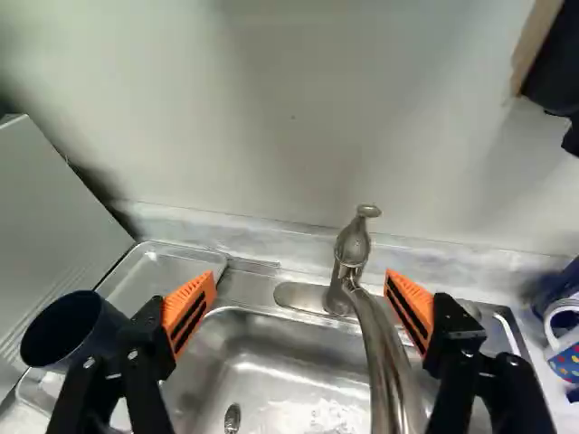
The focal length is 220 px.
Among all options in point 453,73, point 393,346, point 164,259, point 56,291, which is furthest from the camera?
point 164,259

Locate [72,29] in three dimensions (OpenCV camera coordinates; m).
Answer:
(-0.296, -0.260, 0.267)

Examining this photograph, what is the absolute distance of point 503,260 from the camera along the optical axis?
36.9cm

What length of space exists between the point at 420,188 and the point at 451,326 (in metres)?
0.272

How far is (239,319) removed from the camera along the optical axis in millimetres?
446

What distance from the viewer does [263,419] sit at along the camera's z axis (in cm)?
45.9

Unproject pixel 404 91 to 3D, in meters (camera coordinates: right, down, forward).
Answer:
(0.123, -0.154, 0.246)

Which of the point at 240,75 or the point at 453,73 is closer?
the point at 453,73

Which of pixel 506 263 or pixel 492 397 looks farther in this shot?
pixel 506 263

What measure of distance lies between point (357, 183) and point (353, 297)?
18.0 cm

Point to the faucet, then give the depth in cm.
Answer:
[384,363], 17.7 cm

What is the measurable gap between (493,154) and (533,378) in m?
0.282

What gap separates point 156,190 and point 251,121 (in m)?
0.295

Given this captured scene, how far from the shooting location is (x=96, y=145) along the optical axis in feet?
1.336

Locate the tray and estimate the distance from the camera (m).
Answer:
(158, 271), 0.498 m

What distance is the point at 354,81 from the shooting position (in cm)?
25.0

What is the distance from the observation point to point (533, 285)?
1.242 ft

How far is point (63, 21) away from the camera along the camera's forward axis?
26.1 cm

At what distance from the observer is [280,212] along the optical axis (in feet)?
1.421
